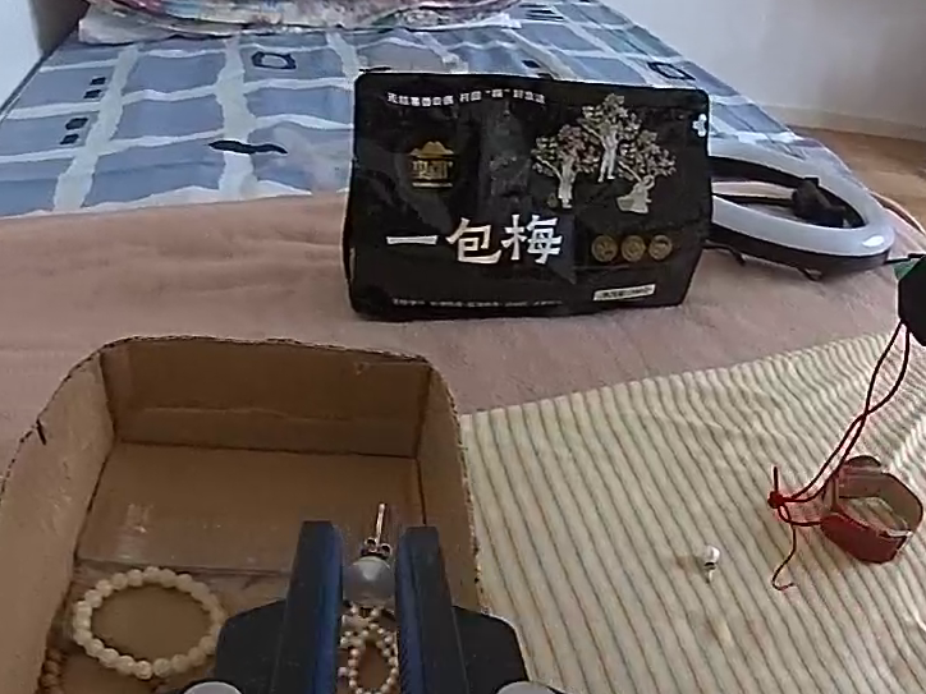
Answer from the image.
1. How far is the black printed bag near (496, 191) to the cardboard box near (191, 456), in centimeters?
~23.7 centimeters
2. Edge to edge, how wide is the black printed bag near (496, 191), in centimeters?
~14.7 centimeters
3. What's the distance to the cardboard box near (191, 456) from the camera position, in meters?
~0.376 meters
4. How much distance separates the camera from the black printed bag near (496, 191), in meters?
~0.463 meters
